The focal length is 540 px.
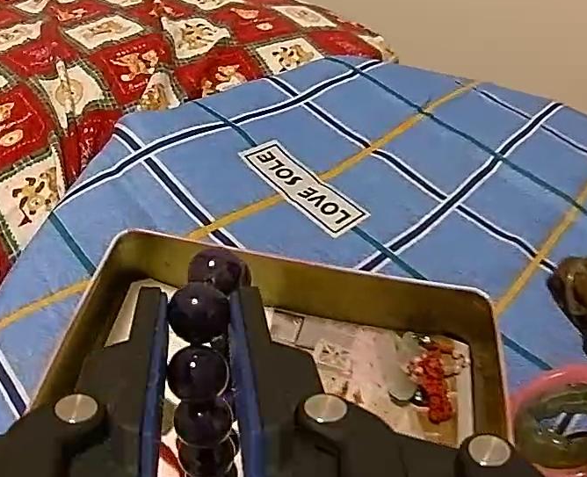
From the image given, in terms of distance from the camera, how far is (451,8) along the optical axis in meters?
1.323

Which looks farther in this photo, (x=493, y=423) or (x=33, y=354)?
(x=33, y=354)

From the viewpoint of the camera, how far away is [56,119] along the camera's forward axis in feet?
1.359

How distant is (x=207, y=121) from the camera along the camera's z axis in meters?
0.402

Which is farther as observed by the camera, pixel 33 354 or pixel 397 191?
pixel 397 191

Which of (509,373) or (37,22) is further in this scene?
(37,22)

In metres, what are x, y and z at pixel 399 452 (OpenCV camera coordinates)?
(0.016, 0.030, 0.072)

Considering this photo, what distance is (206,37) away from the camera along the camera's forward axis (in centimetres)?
54.2

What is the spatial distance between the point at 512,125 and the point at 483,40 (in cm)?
100.7

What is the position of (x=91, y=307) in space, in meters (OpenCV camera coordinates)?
(-0.094, 0.034, 0.243)

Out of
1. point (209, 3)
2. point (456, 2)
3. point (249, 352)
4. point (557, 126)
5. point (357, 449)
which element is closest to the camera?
point (357, 449)

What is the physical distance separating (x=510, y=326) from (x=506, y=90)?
287 millimetres

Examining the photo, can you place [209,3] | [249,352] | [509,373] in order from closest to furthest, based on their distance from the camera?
1. [249,352]
2. [509,373]
3. [209,3]

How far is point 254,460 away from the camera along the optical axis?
7.3 centimetres

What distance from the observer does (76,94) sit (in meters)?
0.443

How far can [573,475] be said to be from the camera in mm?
220

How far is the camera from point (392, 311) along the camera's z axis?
0.289 metres

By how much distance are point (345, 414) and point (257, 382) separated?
16 millimetres

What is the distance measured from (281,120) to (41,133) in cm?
20.0

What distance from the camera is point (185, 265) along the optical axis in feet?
0.929

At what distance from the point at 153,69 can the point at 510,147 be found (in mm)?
334

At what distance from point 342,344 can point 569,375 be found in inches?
5.08

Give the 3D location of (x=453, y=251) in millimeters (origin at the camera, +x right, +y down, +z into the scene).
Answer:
(109, 11, 355)
